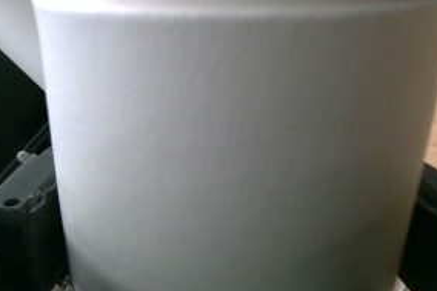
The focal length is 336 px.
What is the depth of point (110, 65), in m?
0.046
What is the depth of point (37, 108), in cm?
127.4
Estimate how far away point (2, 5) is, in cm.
19.3
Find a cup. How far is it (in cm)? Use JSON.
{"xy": [236, 165], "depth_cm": 4.7}
